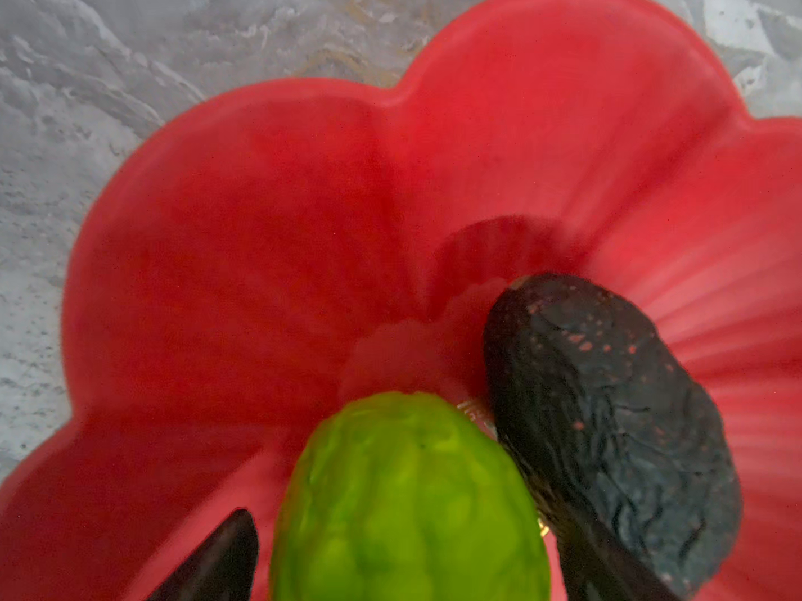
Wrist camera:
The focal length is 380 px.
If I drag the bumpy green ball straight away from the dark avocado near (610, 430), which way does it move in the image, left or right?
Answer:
Left.
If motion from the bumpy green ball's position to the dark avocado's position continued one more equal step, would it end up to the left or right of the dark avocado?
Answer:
Right.
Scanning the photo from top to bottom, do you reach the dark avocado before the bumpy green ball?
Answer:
Yes.
